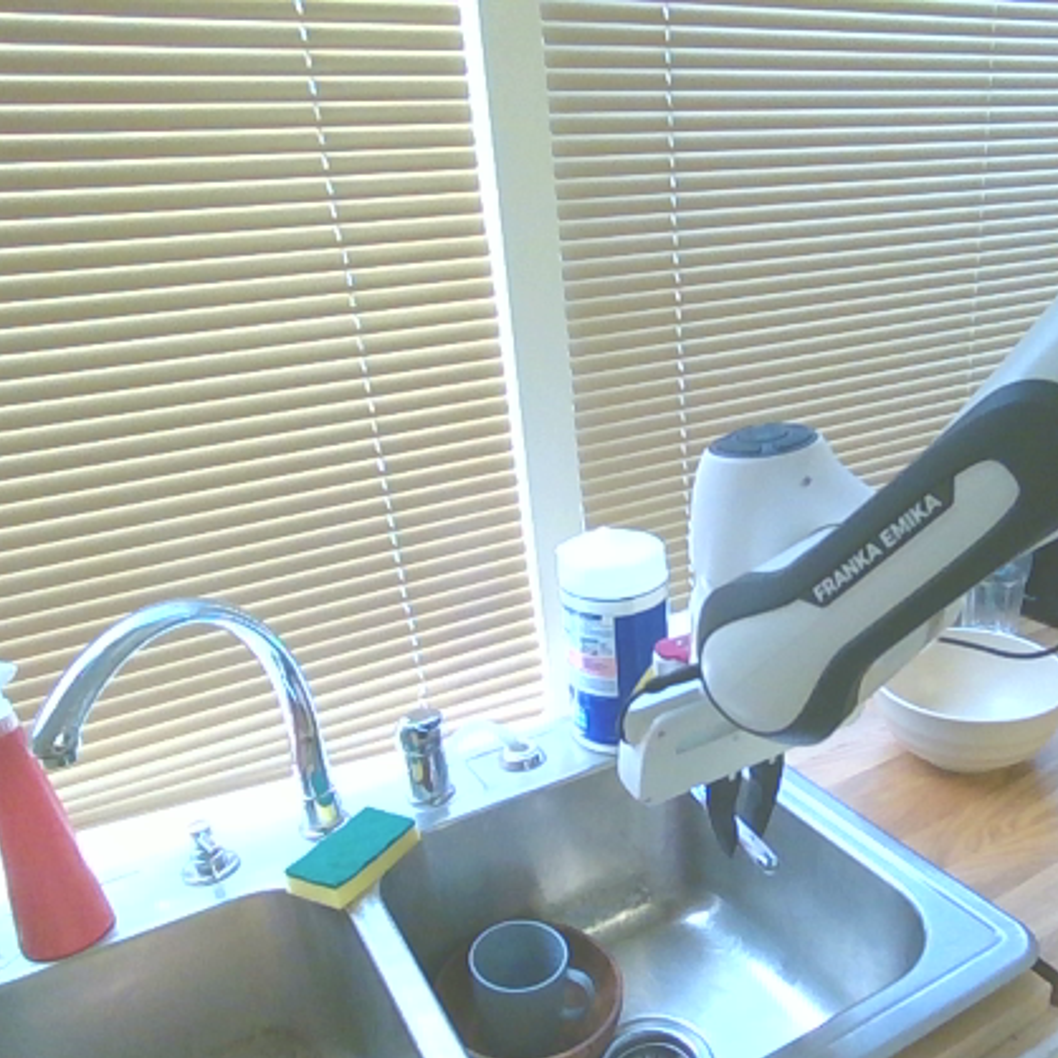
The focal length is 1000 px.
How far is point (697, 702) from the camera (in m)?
0.686
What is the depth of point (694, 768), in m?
0.713
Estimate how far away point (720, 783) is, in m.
0.746
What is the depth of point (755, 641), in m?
0.522
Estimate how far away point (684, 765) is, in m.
0.706
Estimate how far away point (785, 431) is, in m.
0.630
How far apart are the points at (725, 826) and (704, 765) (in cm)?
8.8
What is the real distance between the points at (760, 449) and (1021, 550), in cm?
20.4
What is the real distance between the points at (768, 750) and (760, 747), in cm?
0.9
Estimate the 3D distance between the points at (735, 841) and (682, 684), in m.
0.173
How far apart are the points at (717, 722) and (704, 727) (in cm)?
1.0
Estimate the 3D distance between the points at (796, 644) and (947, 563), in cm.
9.2
